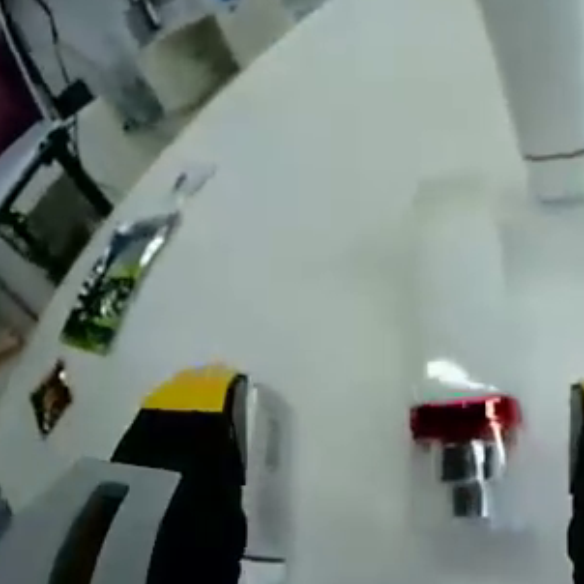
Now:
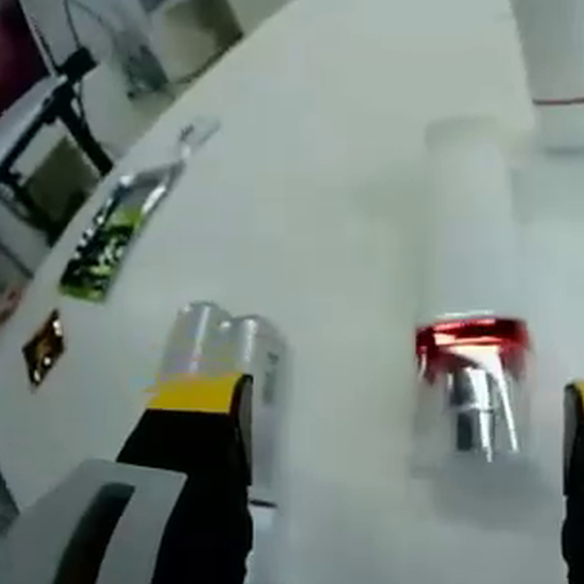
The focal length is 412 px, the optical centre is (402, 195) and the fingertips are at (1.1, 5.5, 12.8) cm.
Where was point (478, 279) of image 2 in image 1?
[470, 351]
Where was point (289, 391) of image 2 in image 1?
[290, 455]
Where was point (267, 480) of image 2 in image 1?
[273, 539]
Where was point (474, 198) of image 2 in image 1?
[467, 269]
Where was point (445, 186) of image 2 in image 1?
[438, 256]
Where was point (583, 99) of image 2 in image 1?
[572, 154]
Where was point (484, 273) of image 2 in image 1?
[476, 344]
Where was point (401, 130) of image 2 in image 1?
[392, 184]
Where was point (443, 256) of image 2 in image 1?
[437, 331]
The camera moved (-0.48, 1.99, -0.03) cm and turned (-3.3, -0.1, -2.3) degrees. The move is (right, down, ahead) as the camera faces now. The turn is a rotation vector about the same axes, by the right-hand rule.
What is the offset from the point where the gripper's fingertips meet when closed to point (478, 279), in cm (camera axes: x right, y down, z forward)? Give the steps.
Match in image 1: (470, 351)
Lens distortion: too large to triangulate
Depth: about 13.6 cm
Right of the camera = (x - centre x) * depth / focal length = (478 - 402) * 13.6 / 412 = 2.5 cm
Down from the camera = (y - centre y) * depth / focal length = (279 - 195) * 13.6 / 412 = 2.8 cm
Offset = (right, down, depth) - fingertips = (2.5, 2.8, 13.6) - (1.1, 5.5, 12.8) = (1.4, -2.7, 0.8) cm
Between the fingers? no
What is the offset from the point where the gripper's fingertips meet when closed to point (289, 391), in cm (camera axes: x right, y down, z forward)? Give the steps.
Match in image 1: (290, 455)
Lens distortion: too large to triangulate
Depth: about 16.5 cm
Right of the camera: about -5.1 cm
Down from the camera: about 8.8 cm
Offset = (right, down, depth) - fingertips = (-5.1, 8.8, 16.5) - (1.1, 5.5, 12.8) = (-6.2, 3.3, 3.7) cm
Between the fingers? no
